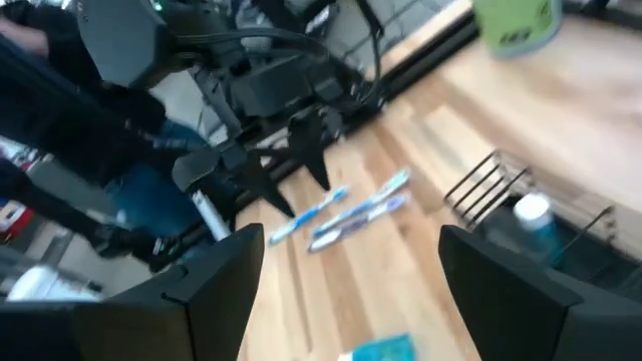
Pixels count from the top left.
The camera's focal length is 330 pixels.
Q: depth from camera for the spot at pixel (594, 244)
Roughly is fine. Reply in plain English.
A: The estimated depth of the spot at pixel (594, 244) from the camera is 32 centimeters.
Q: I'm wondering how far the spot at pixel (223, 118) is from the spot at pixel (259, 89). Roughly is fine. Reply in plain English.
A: distance from the spot at pixel (259, 89) to the spot at pixel (223, 118) is roughly 6 centimeters
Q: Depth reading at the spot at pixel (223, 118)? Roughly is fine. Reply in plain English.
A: Judging by eye, the spot at pixel (223, 118) is 29 centimeters from the camera.
